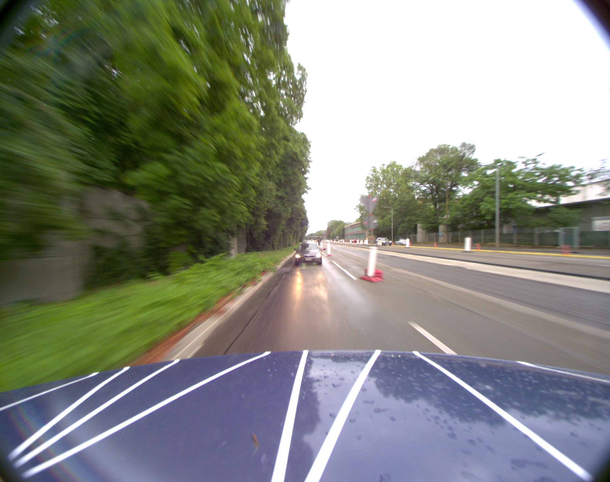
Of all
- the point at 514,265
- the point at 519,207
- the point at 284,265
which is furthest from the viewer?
the point at 519,207

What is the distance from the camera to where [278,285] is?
837 cm

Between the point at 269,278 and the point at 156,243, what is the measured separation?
6.06 m

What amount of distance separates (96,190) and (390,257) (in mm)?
19408

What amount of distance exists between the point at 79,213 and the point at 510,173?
41.4m

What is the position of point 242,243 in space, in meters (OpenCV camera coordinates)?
(-7.65, -0.05, 25.52)

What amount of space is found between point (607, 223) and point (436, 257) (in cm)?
1792

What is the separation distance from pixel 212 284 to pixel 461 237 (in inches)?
1726

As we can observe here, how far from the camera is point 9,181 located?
151 inches

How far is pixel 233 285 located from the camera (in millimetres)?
6267

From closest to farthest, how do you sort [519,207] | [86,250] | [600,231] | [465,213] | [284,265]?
[86,250] < [284,265] < [600,231] < [519,207] < [465,213]

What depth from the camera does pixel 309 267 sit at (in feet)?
46.0

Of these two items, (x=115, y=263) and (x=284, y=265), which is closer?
(x=115, y=263)

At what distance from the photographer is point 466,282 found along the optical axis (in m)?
7.99

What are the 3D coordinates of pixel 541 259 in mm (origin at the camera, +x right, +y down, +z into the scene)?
(14135, 998, 12845)

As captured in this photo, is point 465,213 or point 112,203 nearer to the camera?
point 112,203

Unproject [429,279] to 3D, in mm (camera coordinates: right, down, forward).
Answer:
(5045, 1486, 8795)

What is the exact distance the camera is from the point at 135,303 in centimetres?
452

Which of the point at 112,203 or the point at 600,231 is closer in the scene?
the point at 112,203

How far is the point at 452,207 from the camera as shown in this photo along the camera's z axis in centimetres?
4210

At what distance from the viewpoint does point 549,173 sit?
26540mm

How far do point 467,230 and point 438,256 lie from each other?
28509 mm

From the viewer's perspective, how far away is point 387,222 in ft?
214
